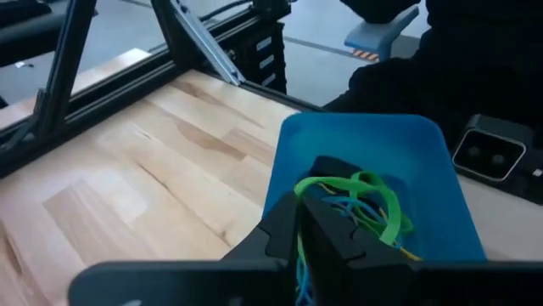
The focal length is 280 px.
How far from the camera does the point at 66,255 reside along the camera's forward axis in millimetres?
244

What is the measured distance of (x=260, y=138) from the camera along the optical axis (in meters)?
0.329

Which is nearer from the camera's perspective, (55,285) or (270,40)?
(55,285)

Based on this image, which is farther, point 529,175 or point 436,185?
point 529,175

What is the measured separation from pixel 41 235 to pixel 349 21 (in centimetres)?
261.2

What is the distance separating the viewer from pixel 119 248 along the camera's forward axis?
24.3 centimetres

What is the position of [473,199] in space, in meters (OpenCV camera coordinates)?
(0.180, 0.039, 0.244)

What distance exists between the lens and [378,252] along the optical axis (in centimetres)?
6.1

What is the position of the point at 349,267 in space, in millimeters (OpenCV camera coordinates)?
(15, 23, 56)

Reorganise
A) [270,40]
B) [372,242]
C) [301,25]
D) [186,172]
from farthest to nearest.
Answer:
[301,25] → [270,40] → [186,172] → [372,242]

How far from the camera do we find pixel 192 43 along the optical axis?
1.421ft

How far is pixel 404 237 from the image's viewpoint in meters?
0.220

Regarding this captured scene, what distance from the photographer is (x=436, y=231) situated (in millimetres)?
199

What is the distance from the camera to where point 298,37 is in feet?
7.850

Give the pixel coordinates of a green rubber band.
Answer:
(378, 200)

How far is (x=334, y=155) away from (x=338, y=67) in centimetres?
188.5

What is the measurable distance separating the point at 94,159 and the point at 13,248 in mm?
116

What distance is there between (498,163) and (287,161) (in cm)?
17.9
